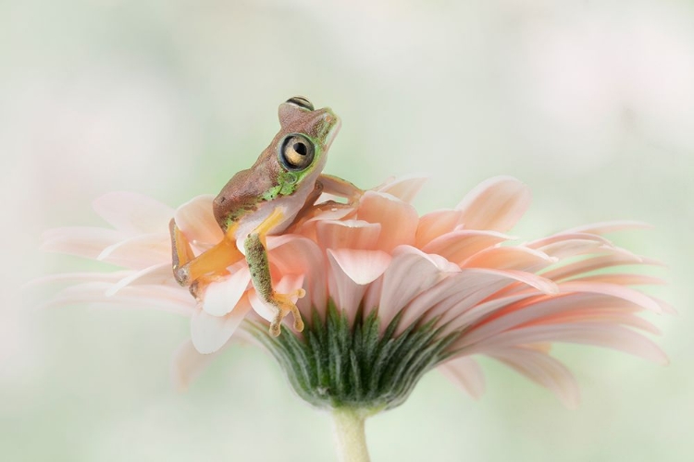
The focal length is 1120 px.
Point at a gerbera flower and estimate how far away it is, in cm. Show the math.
Position in the image: (381, 292)
Endpoints: (53, 278), (668, 310)
Size in the image = √((668 − 53)² + (310 − 278)²) = 616 px
Real size ≈ 9.2 cm
Distance = focal length × real size / size in the image = 1120 × 9.2 / 616 = 16.7 cm
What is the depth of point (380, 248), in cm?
16.0
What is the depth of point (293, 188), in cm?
15.6
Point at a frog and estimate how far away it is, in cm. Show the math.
Position in the image: (267, 207)
Endpoints: (201, 299), (328, 109)
Size in the image = √((328 − 201)² + (299 − 109)²) = 229 px
Real size ≈ 3.2 cm
Distance = focal length × real size / size in the image = 1120 × 3.2 / 229 = 15.7 cm
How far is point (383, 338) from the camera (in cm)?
16.9
